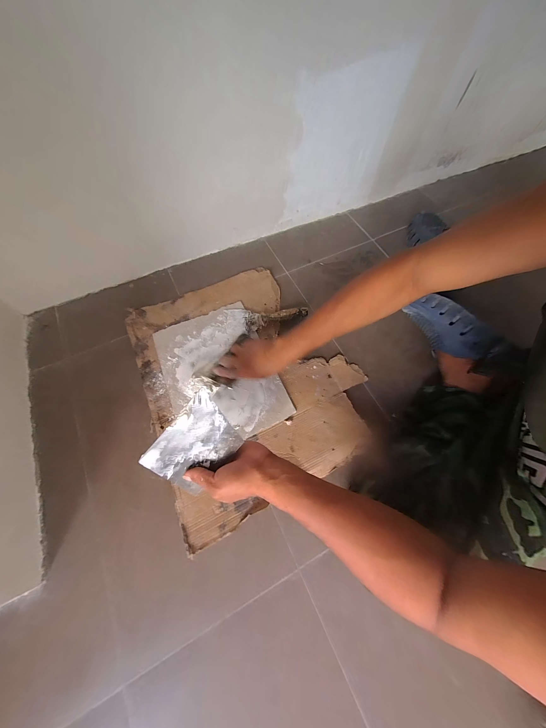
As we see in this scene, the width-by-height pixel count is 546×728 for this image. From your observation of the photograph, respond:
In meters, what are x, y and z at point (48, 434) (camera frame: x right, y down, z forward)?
(-0.464, 0.146, 0.475)

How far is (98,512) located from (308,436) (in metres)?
0.431

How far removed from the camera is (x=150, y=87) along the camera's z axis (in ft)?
1.289

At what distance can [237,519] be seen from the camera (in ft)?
1.330

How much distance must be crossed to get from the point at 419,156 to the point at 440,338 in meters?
0.729

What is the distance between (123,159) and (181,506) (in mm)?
734

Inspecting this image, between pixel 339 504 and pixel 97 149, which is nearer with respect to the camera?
pixel 339 504

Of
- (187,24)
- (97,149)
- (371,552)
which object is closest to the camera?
(371,552)

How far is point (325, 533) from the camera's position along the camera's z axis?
0.907ft

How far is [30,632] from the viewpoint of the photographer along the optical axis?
0.372m

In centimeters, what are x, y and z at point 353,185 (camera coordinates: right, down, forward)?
(25.9, -57.7, 74.2)

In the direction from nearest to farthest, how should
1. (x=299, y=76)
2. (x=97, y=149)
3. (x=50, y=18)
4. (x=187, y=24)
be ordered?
(x=187, y=24), (x=50, y=18), (x=299, y=76), (x=97, y=149)

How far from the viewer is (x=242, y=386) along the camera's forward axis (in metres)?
0.518

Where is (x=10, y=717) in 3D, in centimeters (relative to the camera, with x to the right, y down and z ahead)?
(-38.5, 51.8, 33.7)

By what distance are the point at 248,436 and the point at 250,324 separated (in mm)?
269

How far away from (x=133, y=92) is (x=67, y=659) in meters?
0.945

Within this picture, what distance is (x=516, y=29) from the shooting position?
2.005 feet

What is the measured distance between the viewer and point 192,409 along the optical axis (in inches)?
13.03

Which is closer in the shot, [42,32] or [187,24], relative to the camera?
[187,24]

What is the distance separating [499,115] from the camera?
0.836 meters

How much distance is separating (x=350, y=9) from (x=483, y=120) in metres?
0.814

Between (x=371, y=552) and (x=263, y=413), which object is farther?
(x=263, y=413)

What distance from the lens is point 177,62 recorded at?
35.7cm
